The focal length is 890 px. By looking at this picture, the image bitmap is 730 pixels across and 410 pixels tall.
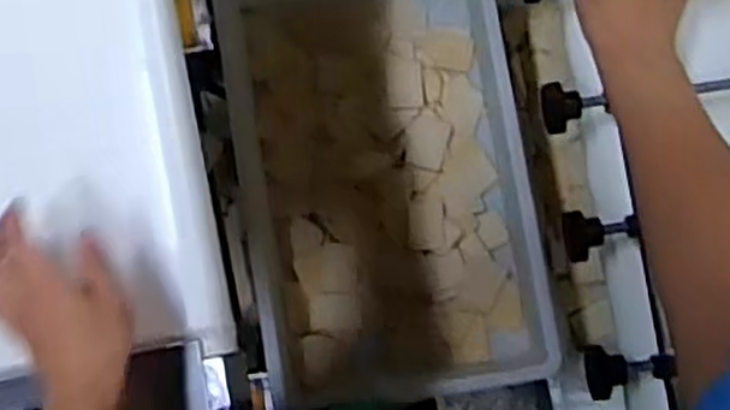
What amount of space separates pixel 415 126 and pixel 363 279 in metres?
0.25

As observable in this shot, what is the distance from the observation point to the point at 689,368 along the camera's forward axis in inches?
19.98

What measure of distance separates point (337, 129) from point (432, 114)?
151 mm

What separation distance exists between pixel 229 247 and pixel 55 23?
0.77m

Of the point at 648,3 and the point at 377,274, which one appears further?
the point at 377,274

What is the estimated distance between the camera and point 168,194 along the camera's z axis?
0.71 m

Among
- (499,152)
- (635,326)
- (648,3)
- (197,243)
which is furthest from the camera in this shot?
(499,152)

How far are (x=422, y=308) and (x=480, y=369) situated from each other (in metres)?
0.13

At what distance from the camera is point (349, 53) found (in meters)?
1.39

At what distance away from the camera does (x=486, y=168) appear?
4.563 feet

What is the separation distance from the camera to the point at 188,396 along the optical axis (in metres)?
0.68

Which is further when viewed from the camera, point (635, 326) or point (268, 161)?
point (268, 161)

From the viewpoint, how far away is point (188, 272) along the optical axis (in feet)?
2.31

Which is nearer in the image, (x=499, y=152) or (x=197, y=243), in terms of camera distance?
(x=197, y=243)

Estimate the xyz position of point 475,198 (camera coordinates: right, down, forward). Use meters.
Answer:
(0.172, -0.009, 1.388)

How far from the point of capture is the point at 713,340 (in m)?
0.49

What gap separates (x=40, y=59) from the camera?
0.76 metres

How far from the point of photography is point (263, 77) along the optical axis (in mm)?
1397

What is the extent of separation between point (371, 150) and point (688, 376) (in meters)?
0.92

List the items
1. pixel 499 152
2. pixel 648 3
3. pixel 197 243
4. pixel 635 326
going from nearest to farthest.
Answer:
pixel 648 3 < pixel 635 326 < pixel 197 243 < pixel 499 152

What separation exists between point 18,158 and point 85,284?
8.35 inches

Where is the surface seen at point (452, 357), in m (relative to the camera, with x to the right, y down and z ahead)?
(0.136, 0.236, 1.385)

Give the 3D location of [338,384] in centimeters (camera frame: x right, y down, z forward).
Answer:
(-4.0, 26.9, 135.6)
